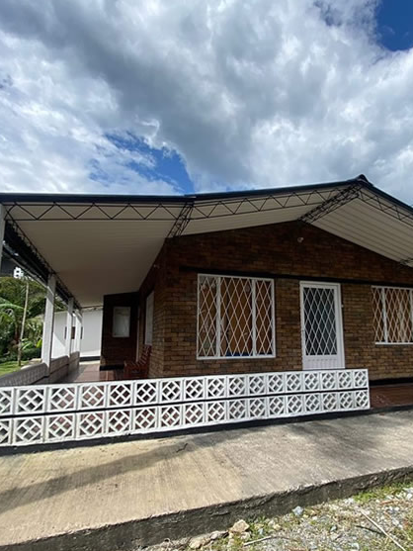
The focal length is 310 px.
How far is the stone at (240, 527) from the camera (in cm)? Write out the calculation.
Opposite edges: (229, 529), (249, 529)
Physical size ≈ 15.4 cm
Size in pixels = 249 − 229 = 20 px
Depth = focal length × physical size ÷ size in pixels = 310 × 15.4 ÷ 20 = 238.7 cm
